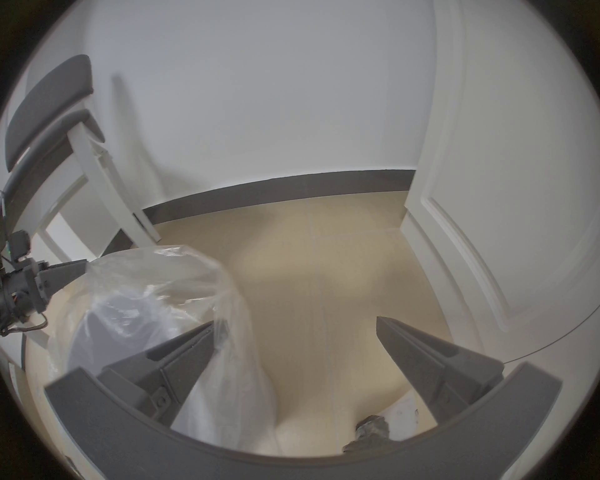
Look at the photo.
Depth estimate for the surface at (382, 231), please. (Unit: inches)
About 17.2in.
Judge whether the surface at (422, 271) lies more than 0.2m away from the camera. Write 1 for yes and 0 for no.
1
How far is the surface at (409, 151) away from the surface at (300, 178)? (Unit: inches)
It comes to 15.8in.
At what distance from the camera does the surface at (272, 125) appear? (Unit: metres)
The depth is 0.401m.
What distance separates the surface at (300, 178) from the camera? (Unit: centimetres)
52.4cm or so.
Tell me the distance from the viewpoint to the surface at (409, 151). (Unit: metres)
I'd estimate 0.453m.
